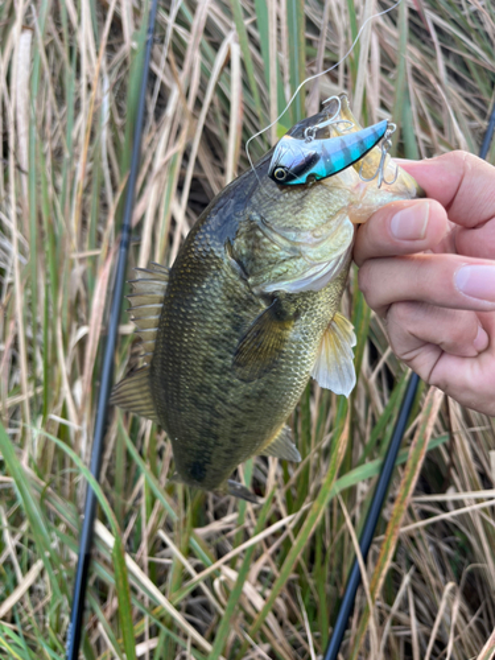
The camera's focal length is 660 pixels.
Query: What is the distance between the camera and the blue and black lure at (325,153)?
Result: Around 24.0 cm.
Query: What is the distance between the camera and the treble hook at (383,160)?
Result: Around 25.4 cm.
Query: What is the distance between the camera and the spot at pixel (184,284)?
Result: Around 29.8 cm.
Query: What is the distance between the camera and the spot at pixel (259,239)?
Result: Around 28.6 cm.
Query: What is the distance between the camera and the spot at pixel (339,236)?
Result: Around 27.9 cm.
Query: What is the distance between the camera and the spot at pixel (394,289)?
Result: Around 31.1 cm.
